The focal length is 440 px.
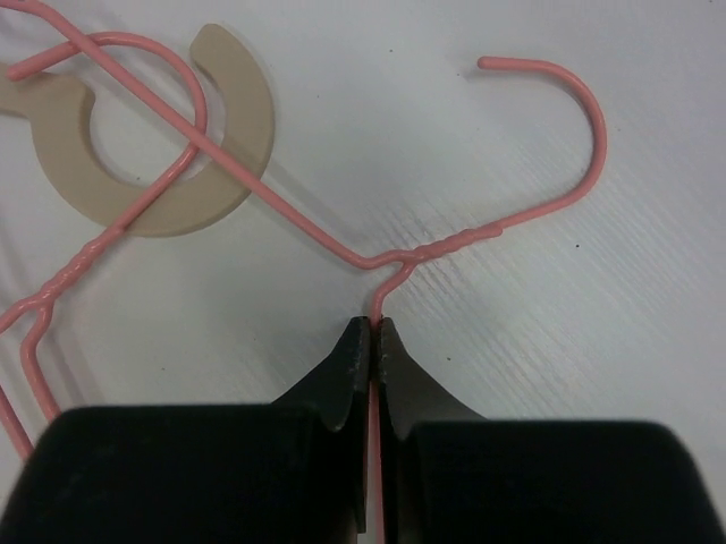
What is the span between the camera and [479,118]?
0.16 m

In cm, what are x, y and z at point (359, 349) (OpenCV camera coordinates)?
(-0.3, 2.0, 11.5)

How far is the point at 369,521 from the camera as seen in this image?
14.8 cm

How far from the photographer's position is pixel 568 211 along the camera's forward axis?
0.522 ft

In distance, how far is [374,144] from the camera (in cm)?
15.6

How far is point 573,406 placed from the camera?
15.4 cm

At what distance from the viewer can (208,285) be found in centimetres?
14.9

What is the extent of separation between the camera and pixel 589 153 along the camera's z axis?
0.16 meters

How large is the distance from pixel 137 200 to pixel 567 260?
0.493 ft

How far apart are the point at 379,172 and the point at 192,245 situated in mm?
69

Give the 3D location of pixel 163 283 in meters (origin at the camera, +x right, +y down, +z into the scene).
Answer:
(-0.069, 0.004, 0.148)

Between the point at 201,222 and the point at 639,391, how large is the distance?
16.4 cm

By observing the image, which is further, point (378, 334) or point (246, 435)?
point (378, 334)

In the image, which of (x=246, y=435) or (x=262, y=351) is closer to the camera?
(x=246, y=435)

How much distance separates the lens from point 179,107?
0.502 ft

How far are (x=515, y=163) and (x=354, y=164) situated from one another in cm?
5.8
